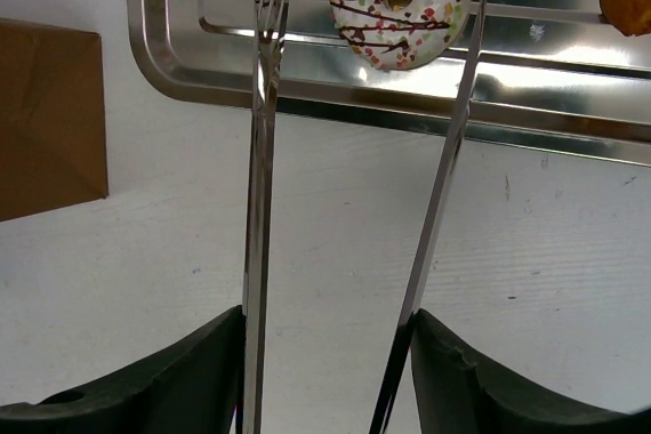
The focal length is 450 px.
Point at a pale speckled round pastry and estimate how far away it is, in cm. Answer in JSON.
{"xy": [407, 38], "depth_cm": 21.8}
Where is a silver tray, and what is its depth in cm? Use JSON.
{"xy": [567, 85], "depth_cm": 23.3}
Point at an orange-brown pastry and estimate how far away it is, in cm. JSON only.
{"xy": [640, 10], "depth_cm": 20.3}
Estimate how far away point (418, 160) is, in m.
0.268
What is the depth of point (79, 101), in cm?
28.9
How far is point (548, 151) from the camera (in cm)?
24.1
